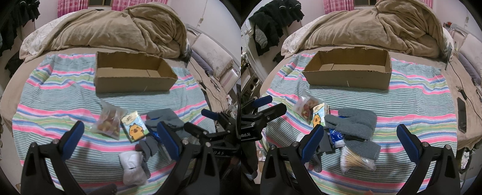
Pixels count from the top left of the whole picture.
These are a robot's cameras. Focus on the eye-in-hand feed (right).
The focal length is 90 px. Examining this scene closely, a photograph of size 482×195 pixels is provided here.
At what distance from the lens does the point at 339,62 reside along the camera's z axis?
0.327m

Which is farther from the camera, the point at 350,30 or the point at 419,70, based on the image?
the point at 350,30

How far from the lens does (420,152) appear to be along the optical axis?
0.185ft

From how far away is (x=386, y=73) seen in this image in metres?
0.201

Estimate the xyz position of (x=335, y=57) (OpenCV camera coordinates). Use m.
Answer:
(-0.091, -0.152, 0.312)

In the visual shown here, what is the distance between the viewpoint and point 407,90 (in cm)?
23.7

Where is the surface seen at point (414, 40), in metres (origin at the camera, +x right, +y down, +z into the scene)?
(0.311, -0.332, 0.386)

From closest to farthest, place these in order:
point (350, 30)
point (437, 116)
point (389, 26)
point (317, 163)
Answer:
1. point (317, 163)
2. point (437, 116)
3. point (389, 26)
4. point (350, 30)

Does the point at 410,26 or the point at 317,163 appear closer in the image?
the point at 317,163

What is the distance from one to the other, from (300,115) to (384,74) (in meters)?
0.258

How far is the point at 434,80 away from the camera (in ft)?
0.919

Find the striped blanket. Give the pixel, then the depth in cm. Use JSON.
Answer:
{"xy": [414, 96], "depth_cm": 22.5}

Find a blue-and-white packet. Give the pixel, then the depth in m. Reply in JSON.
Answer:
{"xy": [336, 136], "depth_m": 0.184}

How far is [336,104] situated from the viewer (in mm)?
244

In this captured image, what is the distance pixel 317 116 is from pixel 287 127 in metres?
0.106

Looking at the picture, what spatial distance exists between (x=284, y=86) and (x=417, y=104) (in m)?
0.498

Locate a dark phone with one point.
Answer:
(461, 115)

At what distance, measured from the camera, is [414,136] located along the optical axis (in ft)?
0.255

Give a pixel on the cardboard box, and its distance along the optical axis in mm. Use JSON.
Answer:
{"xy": [349, 78], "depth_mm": 234}

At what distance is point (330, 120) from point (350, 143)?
0.228 feet

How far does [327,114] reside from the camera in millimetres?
207
